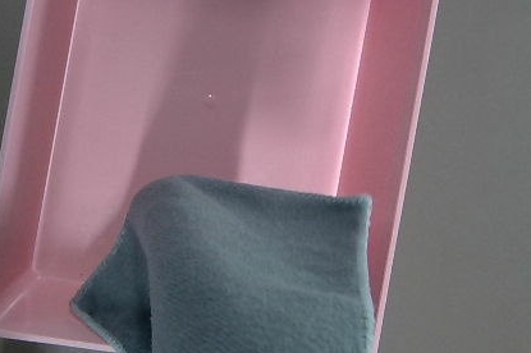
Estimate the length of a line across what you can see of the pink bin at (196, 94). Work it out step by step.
Actual span ≈ 24.3 cm
Edge pixels: (17, 63), (413, 132)
Span in the image = √((413 - 17)² + (132 - 63)²) = 402 px
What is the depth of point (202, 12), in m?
0.453
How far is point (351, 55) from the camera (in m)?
0.464
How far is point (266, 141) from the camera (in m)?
0.459
